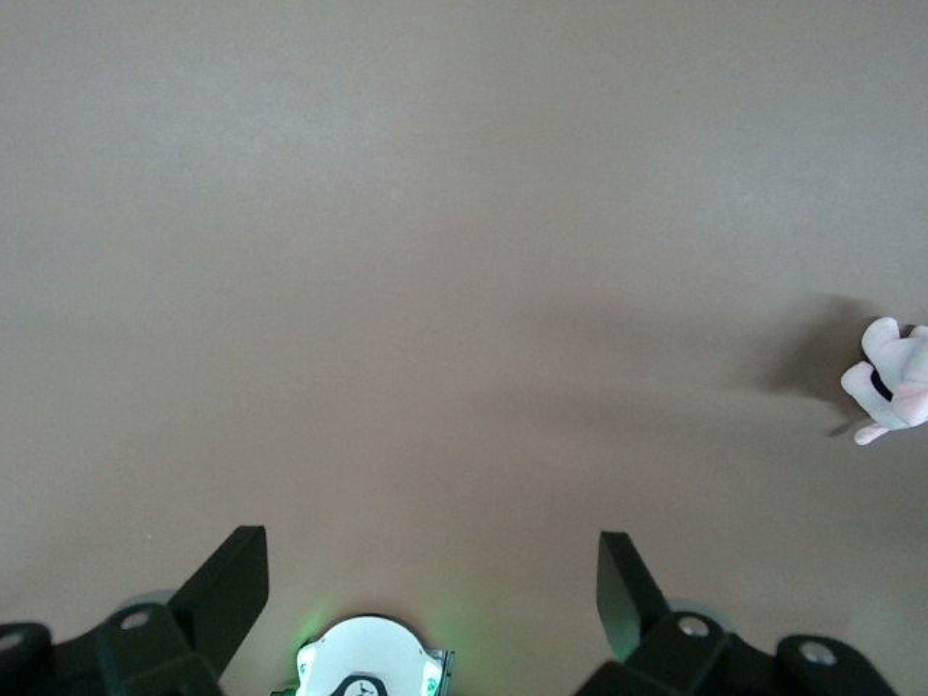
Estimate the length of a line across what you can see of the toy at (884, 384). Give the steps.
Actual size: about 12.1 cm
Opposite edges: (884, 318), (884, 432)
Apparent size = 432 - 318 = 114 px
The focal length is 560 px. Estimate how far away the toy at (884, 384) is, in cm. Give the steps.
Depth = focal length * actual size / apparent size = 560 * 12.1 / 114 = 59.4 cm
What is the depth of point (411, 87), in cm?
54.8
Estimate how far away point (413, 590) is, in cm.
68.4
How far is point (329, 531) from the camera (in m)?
0.67
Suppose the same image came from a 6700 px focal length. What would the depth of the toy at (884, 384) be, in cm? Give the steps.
Depth = focal length * actual size / apparent size = 6700 * 12.1 / 114 = 711.1 cm
